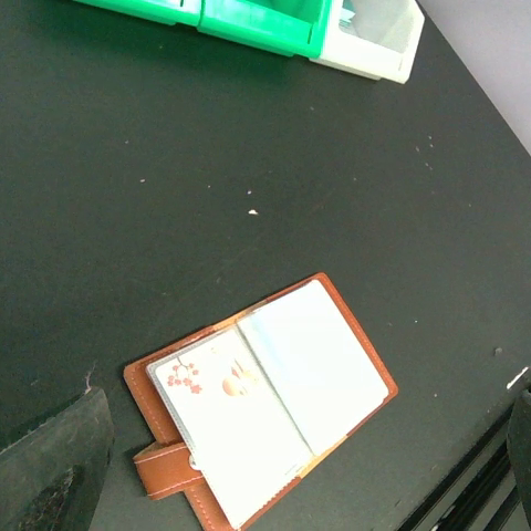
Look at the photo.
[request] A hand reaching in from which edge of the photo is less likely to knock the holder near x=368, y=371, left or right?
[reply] left
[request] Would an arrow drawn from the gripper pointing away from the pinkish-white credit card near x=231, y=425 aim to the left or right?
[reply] right
